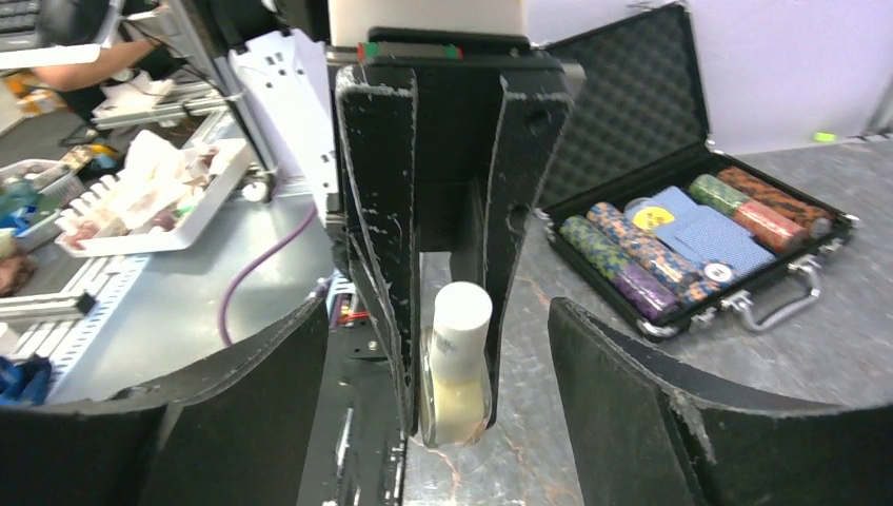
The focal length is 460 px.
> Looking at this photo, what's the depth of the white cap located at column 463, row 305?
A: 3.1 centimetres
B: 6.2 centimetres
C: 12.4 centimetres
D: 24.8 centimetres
C
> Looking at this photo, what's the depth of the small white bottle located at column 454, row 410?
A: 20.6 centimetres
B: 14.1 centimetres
B
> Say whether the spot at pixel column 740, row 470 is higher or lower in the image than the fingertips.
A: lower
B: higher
A
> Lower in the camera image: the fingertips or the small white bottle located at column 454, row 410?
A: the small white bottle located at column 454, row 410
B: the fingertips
A
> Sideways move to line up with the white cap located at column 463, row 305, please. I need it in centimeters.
Right by 0.7 centimetres.
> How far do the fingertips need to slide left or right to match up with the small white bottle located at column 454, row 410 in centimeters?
Right by 0.5 centimetres.
